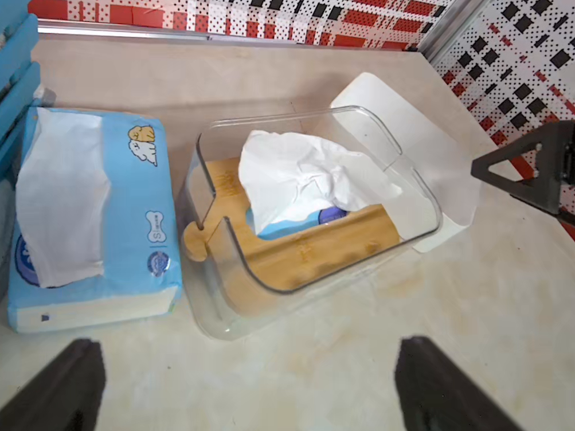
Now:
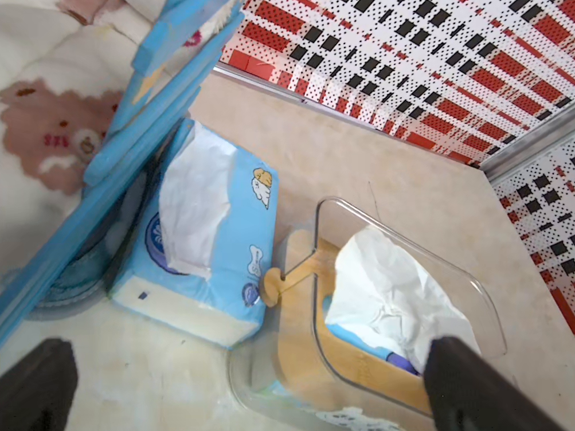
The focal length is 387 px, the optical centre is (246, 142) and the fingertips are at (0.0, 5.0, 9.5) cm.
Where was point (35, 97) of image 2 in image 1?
out of view
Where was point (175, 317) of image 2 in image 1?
[95, 317]
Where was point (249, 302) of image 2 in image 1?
[160, 271]
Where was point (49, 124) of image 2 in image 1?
out of view
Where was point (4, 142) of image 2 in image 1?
out of view
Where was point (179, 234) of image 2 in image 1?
[53, 243]
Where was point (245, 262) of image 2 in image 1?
[145, 233]
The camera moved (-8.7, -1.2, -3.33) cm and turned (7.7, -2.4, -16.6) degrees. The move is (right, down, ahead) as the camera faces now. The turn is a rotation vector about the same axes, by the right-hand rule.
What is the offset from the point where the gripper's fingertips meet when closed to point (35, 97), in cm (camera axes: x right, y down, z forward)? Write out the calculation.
In image 1: out of view, so can't triangulate
Depth by eye ≈ 21.4 cm
Right of the camera = (x − centre x) × depth / focal length = (35 − 246) × 21.4 / 387 = -11.7 cm
Down from the camera = (y − centre y) × depth / focal length = (97 − 142) × 21.4 / 387 = -2.5 cm
From the fingertips = (right, down, depth) − fingertips = (-11.7, -2.5, 21.4) − (0.0, 5.0, 9.5) = (-11.7, -7.5, 11.9) cm
Between the fingers? no
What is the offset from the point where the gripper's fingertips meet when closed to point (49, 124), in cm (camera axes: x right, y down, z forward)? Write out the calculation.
In image 1: out of view, so can't triangulate
Depth by eye ≈ 20.6 cm
Right of the camera = (x − centre x) × depth / focal length = (49 − 246) × 20.6 / 387 = -10.5 cm
Down from the camera = (y − centre y) × depth / focal length = (124 − 142) × 20.6 / 387 = -1.0 cm
From the fingertips = (right, down, depth) − fingertips = (-10.5, -1.0, 20.6) − (0.0, 5.0, 9.5) = (-10.5, -6.0, 11.1) cm
Between the fingers? no
